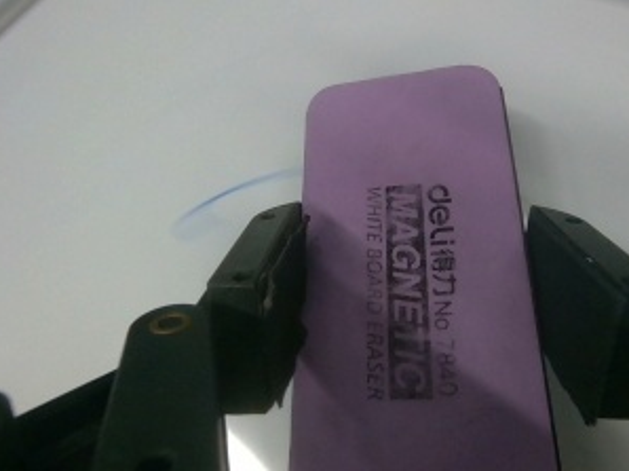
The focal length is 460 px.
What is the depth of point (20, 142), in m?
0.182
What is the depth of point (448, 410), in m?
0.077
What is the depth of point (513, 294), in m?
0.081
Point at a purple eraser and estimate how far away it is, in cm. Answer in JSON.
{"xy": [421, 398], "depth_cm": 7.8}
